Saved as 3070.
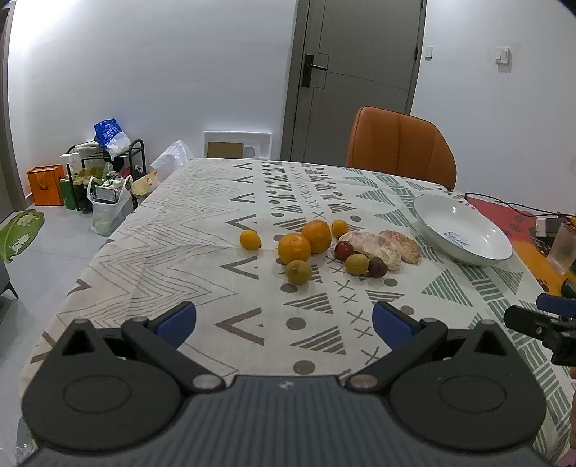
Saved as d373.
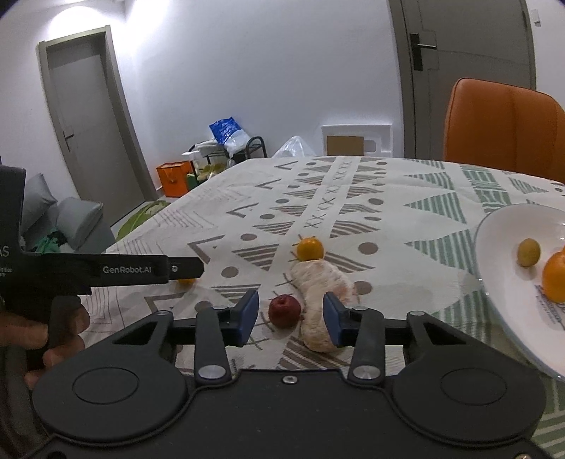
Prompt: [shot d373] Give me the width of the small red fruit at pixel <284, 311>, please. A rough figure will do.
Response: 1 in

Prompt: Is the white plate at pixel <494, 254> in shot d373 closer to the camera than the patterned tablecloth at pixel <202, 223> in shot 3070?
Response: yes

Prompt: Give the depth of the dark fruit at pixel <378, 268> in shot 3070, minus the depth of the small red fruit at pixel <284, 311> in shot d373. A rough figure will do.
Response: 5 in

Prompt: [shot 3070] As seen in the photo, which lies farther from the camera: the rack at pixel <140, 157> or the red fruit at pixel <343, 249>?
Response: the rack

